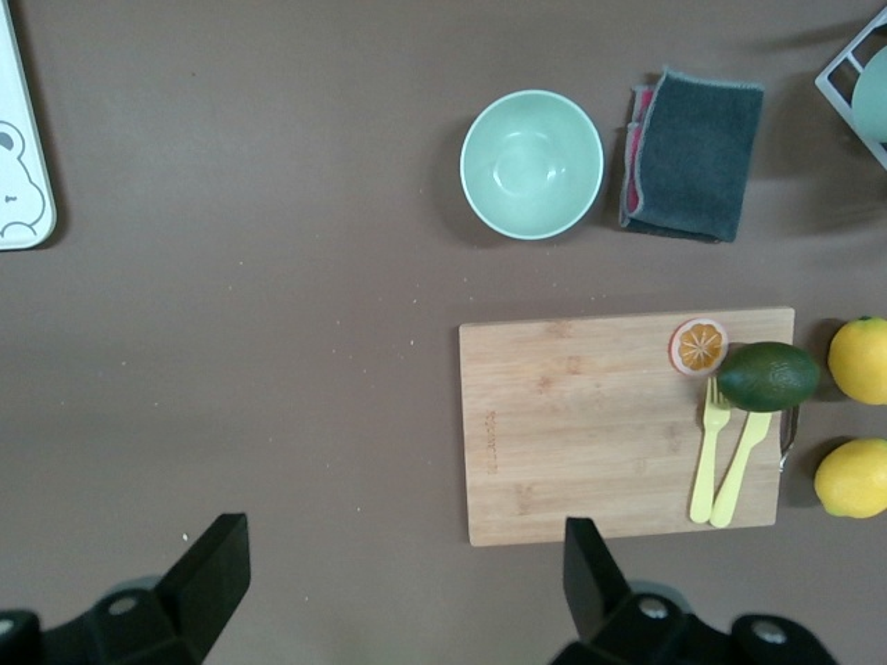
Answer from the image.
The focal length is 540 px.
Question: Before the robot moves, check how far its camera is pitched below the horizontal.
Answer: 78 degrees

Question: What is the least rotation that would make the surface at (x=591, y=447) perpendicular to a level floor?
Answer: 89 degrees

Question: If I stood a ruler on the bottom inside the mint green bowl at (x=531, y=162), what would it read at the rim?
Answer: 4.1 cm

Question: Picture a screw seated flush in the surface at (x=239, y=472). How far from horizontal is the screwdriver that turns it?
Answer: 90 degrees

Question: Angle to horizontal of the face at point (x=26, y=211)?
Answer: 2 degrees

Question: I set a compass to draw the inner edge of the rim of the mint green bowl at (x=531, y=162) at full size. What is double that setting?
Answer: 10.9 cm

